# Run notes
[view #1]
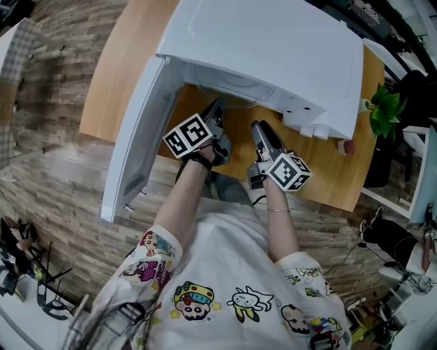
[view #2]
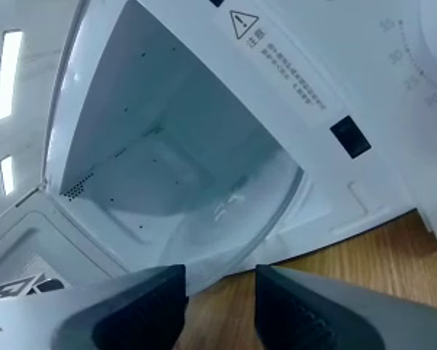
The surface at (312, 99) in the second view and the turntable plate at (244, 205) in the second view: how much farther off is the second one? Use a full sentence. Along the optical axis, the turntable plate at (244, 205) in the second view is offset behind the surface at (312, 99) in the second view by 15.7 cm.
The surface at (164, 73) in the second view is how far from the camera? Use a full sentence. The distance from the camera to the surface at (164, 73) in the second view is 29.9 cm.
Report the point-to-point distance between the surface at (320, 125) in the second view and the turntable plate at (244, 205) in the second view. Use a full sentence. The 3D distance between the surface at (320, 125) in the second view and the turntable plate at (244, 205) in the second view comes to 16.4 cm.
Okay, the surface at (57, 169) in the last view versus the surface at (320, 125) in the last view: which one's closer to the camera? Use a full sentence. For the surface at (57, 169) in the last view versus the surface at (320, 125) in the last view, closer to the camera is the surface at (320, 125) in the last view.
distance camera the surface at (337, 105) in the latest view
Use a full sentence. The surface at (337, 105) in the latest view sits 9.3 cm from the camera.
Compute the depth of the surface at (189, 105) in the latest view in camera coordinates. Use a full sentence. The surface at (189, 105) in the latest view sits 40.7 cm from the camera.
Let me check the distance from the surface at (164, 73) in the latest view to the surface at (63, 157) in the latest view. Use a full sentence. A string stretched from the surface at (164, 73) in the latest view to the surface at (63, 157) in the latest view would measure 18.3 cm.
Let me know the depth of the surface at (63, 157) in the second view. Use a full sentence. The camera is separated from the surface at (63, 157) in the second view by 20.7 cm.
